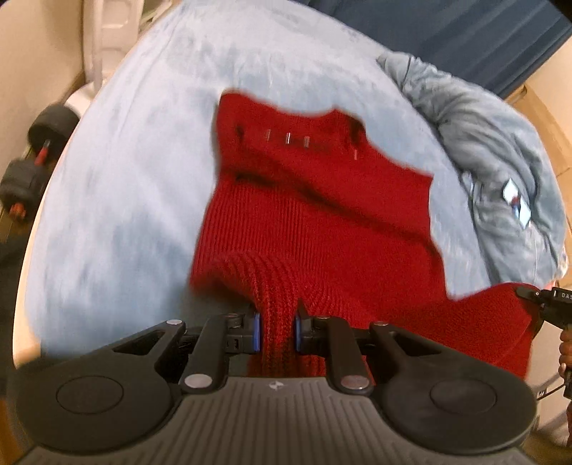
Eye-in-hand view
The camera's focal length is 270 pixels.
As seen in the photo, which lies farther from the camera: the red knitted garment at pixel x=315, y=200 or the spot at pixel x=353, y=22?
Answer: the spot at pixel x=353, y=22
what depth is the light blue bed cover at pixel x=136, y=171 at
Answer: ~30.8 cm
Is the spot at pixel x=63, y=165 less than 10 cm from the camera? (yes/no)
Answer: no
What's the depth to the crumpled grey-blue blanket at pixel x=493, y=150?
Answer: ~64.9 cm
